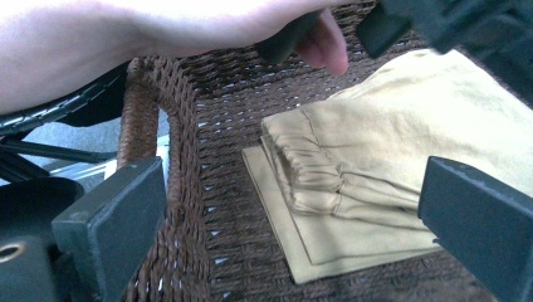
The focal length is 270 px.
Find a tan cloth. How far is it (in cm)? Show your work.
Position in the image: (384, 156)
Opposite edges: (270, 221), (523, 104)
Apparent size = sqrt((523 - 270)^2 + (221 - 104)^2) = 279 px
Physical size: about 22.6 cm
Depth = focal length * physical size / apparent size = 270 * 22.6 / 279 = 21.9 cm
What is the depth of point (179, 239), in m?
0.178
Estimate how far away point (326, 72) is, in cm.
31.0
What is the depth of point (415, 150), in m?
0.224
